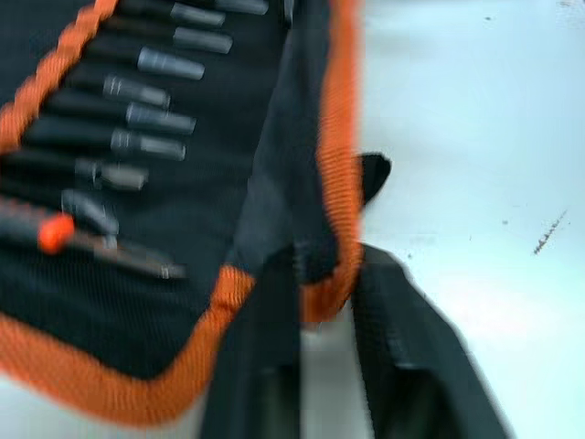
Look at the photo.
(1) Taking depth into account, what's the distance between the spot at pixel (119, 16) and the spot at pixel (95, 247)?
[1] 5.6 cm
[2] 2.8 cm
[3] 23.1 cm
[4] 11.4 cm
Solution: 4
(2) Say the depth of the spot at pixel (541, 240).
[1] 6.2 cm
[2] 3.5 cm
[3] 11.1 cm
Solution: 3
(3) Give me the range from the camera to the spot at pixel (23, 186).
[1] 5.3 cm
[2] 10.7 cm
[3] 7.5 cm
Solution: 2
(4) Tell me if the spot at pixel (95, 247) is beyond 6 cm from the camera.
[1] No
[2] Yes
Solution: 2
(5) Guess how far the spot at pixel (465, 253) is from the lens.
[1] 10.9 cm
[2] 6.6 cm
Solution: 1
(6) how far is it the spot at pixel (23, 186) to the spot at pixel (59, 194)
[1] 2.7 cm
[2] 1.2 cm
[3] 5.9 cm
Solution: 2
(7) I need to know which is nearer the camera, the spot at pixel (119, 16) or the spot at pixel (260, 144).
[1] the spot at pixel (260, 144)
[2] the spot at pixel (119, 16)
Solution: 1
